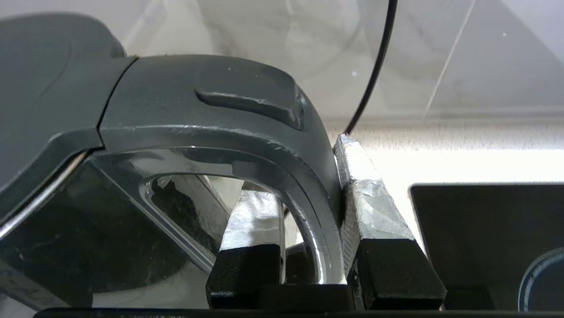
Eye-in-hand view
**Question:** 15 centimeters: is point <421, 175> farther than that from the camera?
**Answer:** yes

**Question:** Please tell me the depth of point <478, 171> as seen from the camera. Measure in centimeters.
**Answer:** Estimated at 37.1 centimeters.

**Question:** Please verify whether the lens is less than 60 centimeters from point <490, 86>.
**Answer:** yes

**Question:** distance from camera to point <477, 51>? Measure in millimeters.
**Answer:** 274 millimeters.

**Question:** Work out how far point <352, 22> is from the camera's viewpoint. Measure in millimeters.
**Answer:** That's 254 millimeters.

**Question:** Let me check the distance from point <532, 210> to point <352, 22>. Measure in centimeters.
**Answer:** Looks like 30.4 centimeters.

